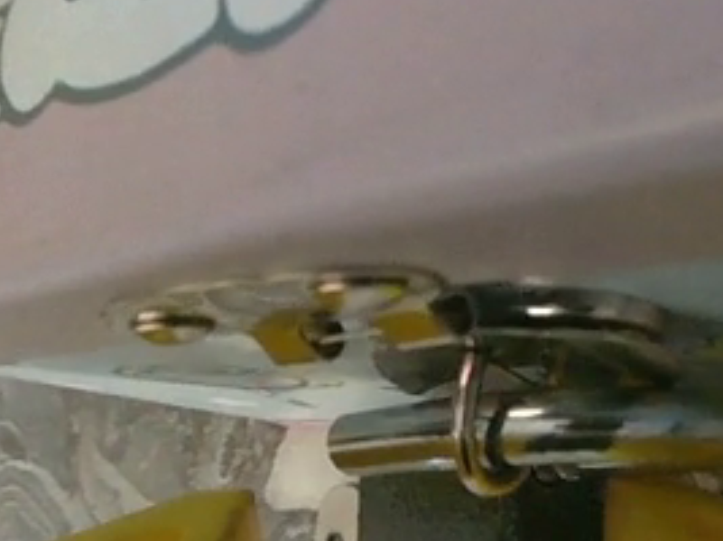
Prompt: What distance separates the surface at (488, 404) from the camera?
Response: Roughly 7.6 cm.

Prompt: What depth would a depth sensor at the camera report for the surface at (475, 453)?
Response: Roughly 7.7 cm.

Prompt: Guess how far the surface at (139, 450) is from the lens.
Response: Roughly 18.2 cm.

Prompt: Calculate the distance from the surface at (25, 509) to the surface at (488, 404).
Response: Roughly 15.2 cm.

